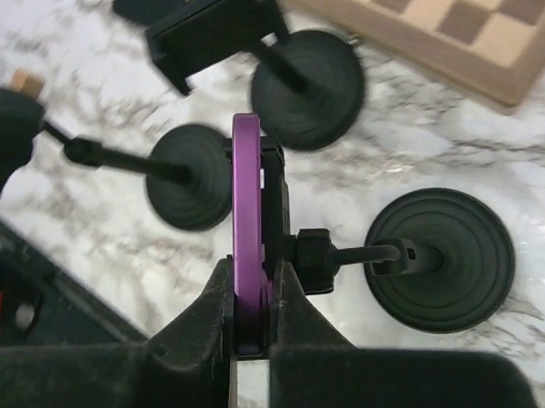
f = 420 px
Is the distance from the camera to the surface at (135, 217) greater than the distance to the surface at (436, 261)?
yes
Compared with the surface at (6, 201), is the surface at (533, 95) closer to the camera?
yes
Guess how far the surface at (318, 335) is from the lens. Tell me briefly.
The depth is 8.1 centimetres.
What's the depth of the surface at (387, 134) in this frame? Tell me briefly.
Maybe 36.1 centimetres.
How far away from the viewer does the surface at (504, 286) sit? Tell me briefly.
Roughly 30.2 centimetres.
